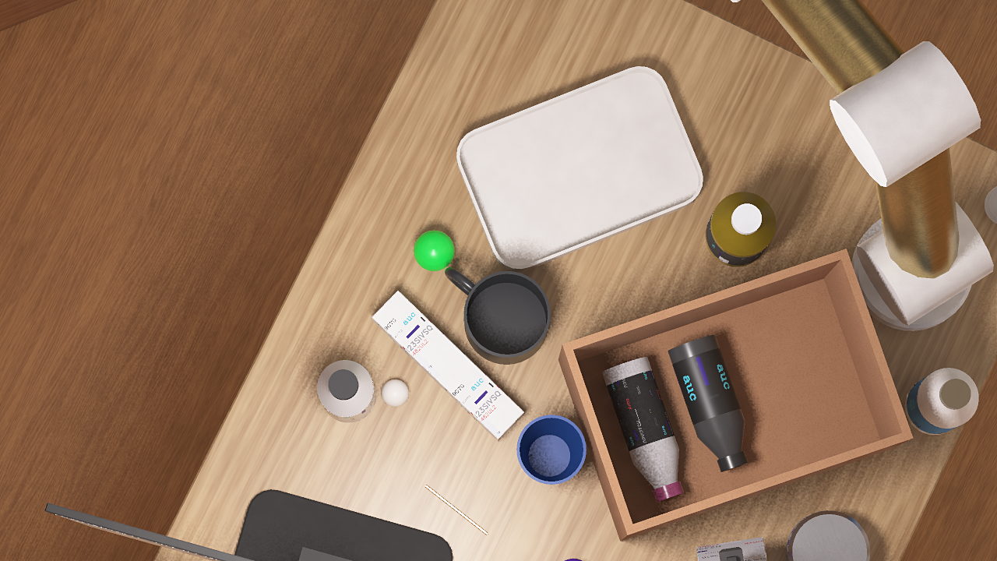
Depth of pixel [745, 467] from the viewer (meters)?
3.40
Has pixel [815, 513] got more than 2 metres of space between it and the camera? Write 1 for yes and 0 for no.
1
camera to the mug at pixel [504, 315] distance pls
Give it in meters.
3.42
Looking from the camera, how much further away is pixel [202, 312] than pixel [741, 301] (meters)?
0.73
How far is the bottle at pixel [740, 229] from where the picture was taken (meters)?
3.29
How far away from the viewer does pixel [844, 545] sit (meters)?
3.36
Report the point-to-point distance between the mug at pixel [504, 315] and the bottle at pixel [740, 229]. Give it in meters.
0.28
